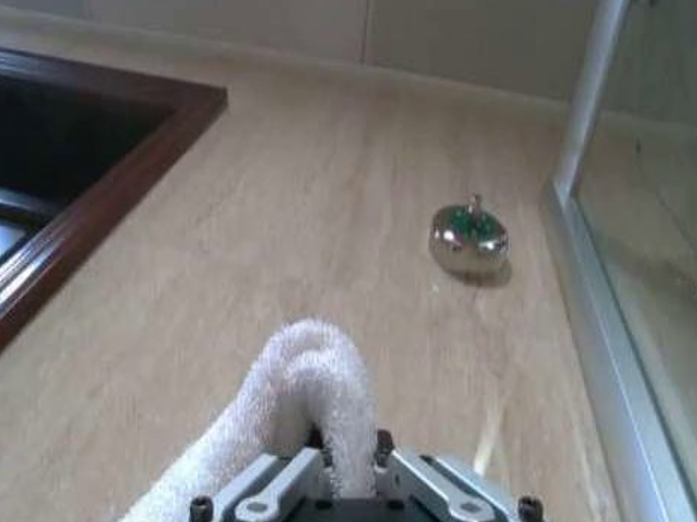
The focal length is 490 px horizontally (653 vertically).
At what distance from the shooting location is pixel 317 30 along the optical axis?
100.0 centimetres

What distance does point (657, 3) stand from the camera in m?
0.550

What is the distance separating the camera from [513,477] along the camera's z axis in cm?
37.3

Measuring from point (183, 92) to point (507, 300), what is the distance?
590 mm

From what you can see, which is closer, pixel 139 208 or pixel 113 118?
pixel 139 208

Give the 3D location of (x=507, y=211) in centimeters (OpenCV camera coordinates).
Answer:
(21.6, -5.0, 68.2)

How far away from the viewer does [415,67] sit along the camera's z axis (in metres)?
0.997

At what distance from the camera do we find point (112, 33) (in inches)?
42.14

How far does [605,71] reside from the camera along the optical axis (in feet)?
1.916

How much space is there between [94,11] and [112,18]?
0.043 m

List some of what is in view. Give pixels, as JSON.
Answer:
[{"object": "towel", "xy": [287, 396]}]

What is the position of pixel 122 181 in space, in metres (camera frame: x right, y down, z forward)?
(-0.285, -0.075, 0.604)

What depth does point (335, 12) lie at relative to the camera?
981mm

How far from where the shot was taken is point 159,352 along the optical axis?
423 mm

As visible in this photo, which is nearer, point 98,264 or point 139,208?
point 98,264

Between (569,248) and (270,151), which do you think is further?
(270,151)

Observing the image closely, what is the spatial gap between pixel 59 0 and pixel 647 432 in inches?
48.56

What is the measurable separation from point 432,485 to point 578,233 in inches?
19.60
